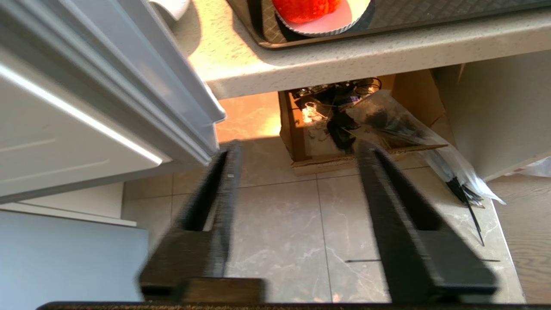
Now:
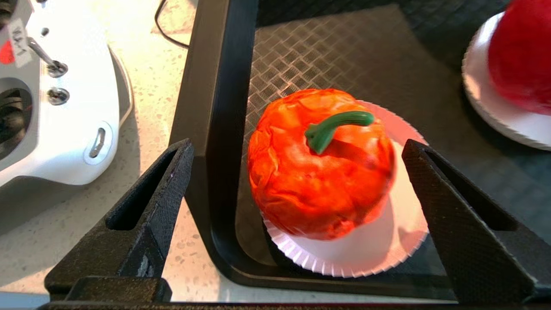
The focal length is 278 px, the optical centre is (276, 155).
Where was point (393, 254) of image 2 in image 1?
[351, 27]
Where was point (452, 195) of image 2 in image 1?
on the gripper
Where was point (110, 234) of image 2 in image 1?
on the gripper
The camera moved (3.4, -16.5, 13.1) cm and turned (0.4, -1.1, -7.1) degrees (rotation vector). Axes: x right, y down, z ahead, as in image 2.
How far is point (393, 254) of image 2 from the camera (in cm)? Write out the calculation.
Match in image 1: (351, 27)
Lens distortion: small
Without the rotation = (351, 27) rotated by (-0.4, 1.1, 7.1) degrees = (372, 39)
Disparity in y = 39 − 254 = -215 px
Pixels from centre = 39 − 155 = -116 px
Depth = (focal length × move down − pixels from centre × move ahead) / disparity = (278 × (-16.5) − (-116) × 13.1) / (-215) = (-4587 − (-1519.6)) / (-215) = -3067.4 / (-215) = 14.3 cm
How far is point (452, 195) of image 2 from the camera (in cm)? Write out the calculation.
Match in image 1: it moves with the camera, so can't triangulate
Estimated depth ≈ 8.6 cm
